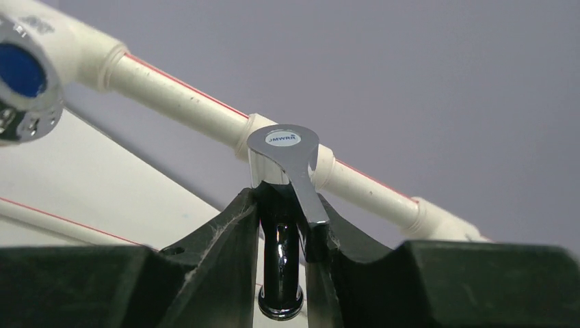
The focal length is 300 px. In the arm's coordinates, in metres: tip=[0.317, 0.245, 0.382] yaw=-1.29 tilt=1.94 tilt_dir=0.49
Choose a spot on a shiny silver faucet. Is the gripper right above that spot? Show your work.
Shiny silver faucet: pixel (284, 171)
Going straight down, the gripper lands at: (282, 198)
Gap right in the image ~ -0.011 m
Gap up in the image ~ -0.022 m, ignoring height (the point only appears above the landing spot because of the viewpoint)
Image right, in the arm's axes = (cos(yaw), sin(yaw)) = (cos(-1.29), sin(-1.29)) = (0.277, -0.961)
Image up, in the arm's axes = (-sin(yaw), cos(yaw)) = (0.961, 0.277)
Move = gap right * image right + gap up * image up = -0.011 * (0.277, -0.961) + (-0.022) * (0.961, 0.277) = (-0.024, 0.004) m
New position = tip + move = (0.317, 0.245) + (-0.024, 0.004) = (0.293, 0.249) m
Distance to move = sqrt((-0.024)**2 + 0.004**2) = 0.024 m
Lined up (within 0.02 m)? 0.024 >= 0.02, so no
